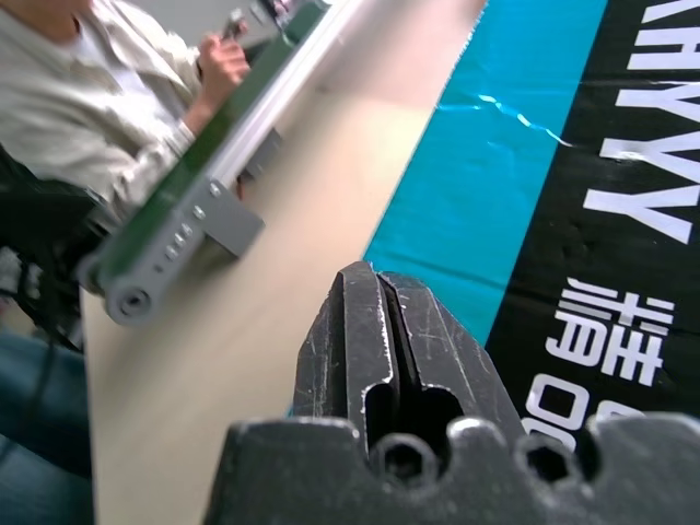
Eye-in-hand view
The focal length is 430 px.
Q: Which sits further from the lens, the surface at (372, 346) or the surface at (177, 248)?
A: The surface at (177, 248).
Q: Checking: how far is the surface at (392, 100) from my camera right now? Report lengths in inches.
A: 12.8 inches.
Q: Quick check: how far is the surface at (177, 248) from the surface at (123, 140)? Report lengths in inches.
A: 22.6 inches.
Q: What distance is there between the surface at (400, 303) and the surface at (629, 342)? Report lengths in inches.
A: 2.9 inches.
Q: Compute the norm of the vector from the surface at (120, 144) to the surface at (392, 100). Report lengths in inches.
A: 25.3 inches.
